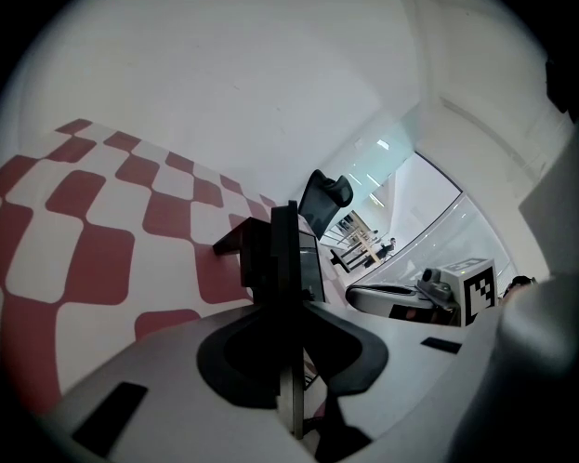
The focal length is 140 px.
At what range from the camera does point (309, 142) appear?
96.8 cm

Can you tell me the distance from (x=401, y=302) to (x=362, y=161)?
5.191 feet

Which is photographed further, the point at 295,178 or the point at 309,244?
the point at 295,178

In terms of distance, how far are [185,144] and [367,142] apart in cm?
151.8

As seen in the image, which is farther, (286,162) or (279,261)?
(286,162)

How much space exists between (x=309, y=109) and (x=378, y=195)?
10.528 feet

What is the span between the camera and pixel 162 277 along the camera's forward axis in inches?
4.50

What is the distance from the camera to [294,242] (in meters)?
0.10

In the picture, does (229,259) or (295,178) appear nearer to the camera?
(229,259)

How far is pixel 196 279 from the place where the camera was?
14.4 cm

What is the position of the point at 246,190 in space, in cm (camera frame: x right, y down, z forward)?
(-12.7, -12.3, 39.9)

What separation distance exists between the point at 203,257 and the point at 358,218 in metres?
4.05

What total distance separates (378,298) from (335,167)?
138.9 cm

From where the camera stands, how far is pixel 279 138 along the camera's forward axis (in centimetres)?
85.2

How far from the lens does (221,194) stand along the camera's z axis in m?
0.29

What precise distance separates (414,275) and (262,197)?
2.03 metres

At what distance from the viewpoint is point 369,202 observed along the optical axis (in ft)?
11.42

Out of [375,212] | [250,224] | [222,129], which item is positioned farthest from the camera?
[375,212]

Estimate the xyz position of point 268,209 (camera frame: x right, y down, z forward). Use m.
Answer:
(-0.064, -0.066, 0.417)

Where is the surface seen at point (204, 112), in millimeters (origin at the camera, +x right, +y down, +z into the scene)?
(-439, -619, 538)

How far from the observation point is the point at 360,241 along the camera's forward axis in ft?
10.85

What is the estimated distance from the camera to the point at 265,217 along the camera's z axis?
37.0 cm

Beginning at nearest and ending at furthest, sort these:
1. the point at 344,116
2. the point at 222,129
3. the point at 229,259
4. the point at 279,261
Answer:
the point at 279,261, the point at 229,259, the point at 222,129, the point at 344,116
